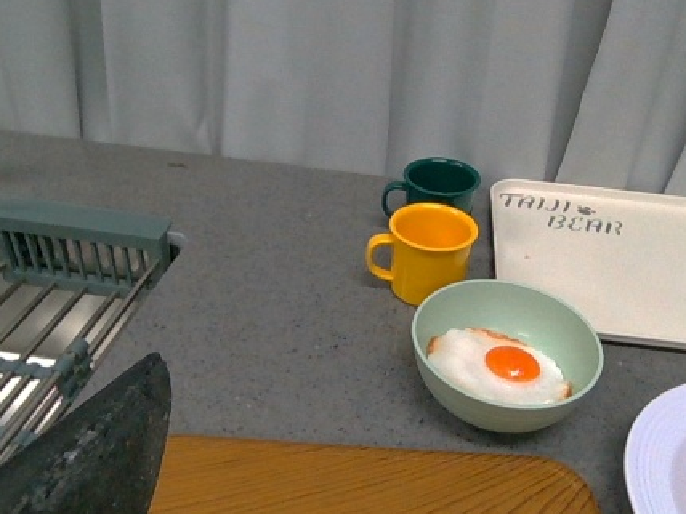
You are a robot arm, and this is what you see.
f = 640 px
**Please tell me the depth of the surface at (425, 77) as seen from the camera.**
That's 70.3 centimeters.

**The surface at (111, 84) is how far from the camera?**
Close to 77.0 centimeters.

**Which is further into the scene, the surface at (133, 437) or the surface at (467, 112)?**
I think the surface at (467, 112).

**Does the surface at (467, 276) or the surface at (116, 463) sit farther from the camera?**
The surface at (467, 276) lies farther out.

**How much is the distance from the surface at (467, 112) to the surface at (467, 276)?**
I'd say 21.1 centimeters.

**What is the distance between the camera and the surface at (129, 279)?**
Looks like 66.9 centimeters.

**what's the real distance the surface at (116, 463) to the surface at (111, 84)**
I get 76.6 centimeters.

